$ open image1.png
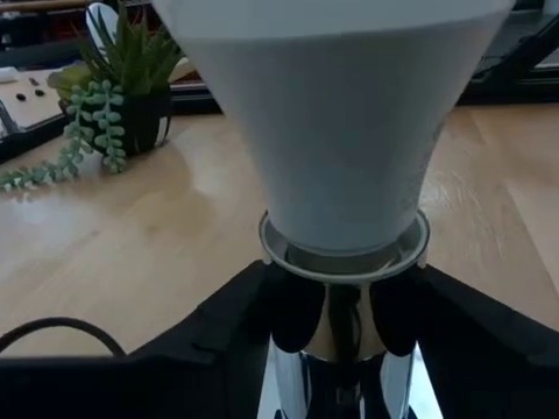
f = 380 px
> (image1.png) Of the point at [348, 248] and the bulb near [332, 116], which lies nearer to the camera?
the bulb near [332, 116]
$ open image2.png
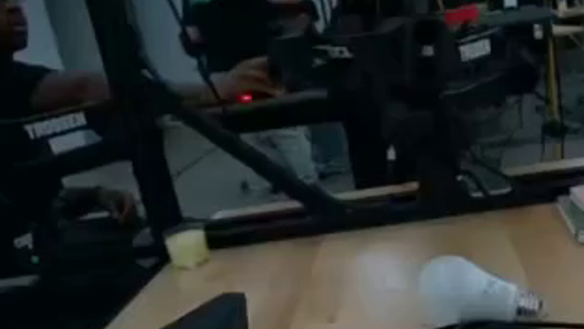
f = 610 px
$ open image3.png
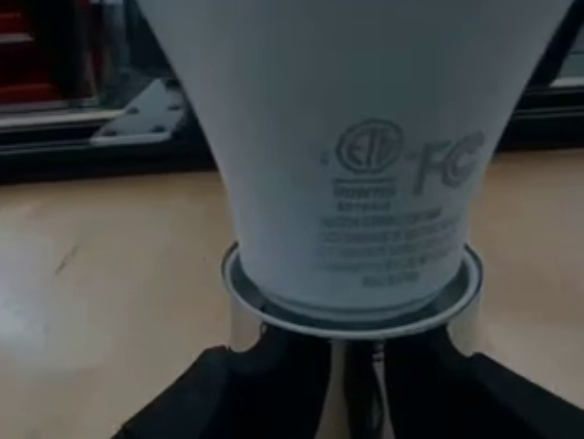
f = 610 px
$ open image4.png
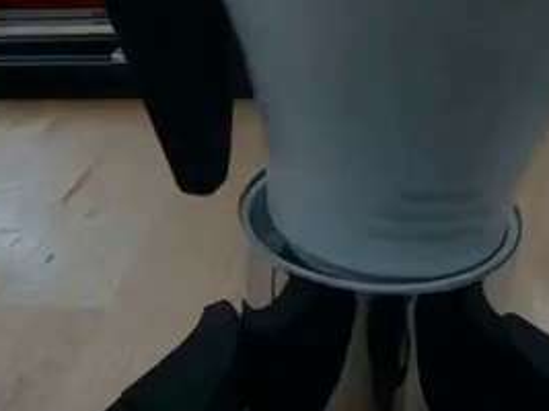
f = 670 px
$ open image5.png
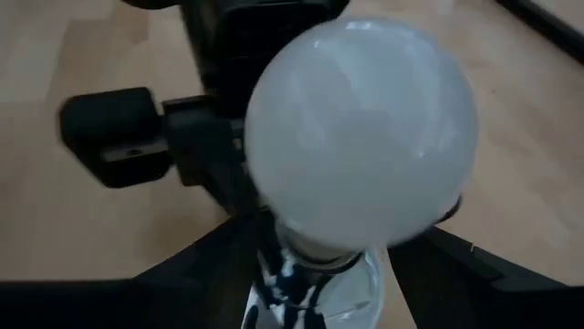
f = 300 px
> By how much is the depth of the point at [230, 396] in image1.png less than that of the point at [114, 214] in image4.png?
19.5cm
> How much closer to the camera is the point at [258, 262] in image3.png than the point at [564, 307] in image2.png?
38.1cm
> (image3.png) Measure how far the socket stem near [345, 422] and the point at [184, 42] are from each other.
5.2cm
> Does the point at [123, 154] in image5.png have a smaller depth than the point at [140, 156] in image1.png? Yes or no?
yes
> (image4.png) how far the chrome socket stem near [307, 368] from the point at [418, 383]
1.4cm
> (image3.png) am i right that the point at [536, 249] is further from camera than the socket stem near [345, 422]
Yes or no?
yes
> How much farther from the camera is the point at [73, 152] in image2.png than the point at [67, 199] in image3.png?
53.0cm
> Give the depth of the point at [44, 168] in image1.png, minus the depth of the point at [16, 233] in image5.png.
15.3cm
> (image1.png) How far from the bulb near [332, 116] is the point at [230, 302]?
4.5cm
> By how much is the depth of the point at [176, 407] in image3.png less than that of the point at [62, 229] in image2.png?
83.3cm
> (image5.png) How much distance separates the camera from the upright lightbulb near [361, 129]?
6.0cm
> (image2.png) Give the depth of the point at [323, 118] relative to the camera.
113.4cm
